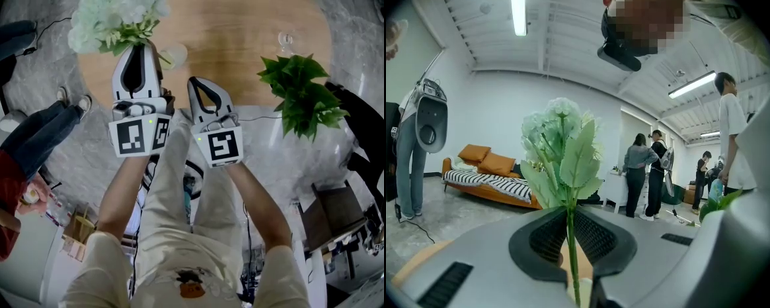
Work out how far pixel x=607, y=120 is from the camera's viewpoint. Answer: 2.30m.
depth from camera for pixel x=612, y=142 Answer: 2.28m.
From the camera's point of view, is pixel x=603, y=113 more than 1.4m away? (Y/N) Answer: Y.
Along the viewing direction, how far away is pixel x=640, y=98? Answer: 2.39m.
